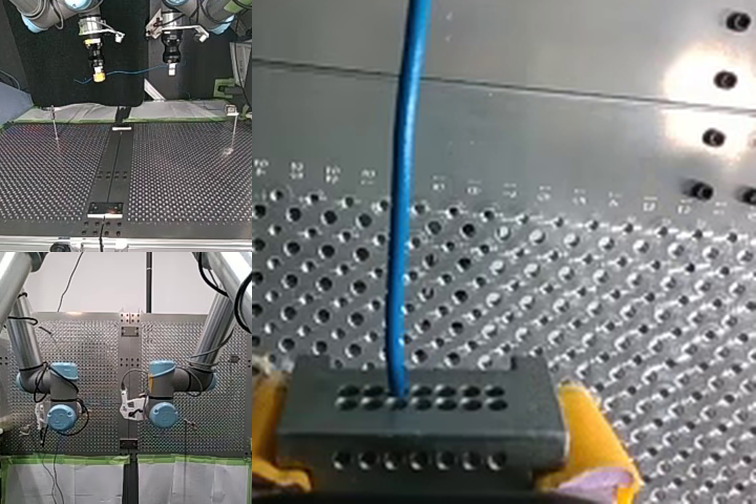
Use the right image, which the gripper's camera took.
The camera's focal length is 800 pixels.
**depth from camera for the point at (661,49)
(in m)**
Maybe 0.445 meters.

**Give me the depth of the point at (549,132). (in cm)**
About 44.9 centimeters.

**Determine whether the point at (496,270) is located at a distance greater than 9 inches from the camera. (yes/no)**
yes

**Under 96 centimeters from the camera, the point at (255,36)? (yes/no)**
yes

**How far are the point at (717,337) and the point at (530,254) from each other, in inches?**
Best guess: 4.9 inches.

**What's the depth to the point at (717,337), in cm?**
About 49.5 centimeters from the camera.

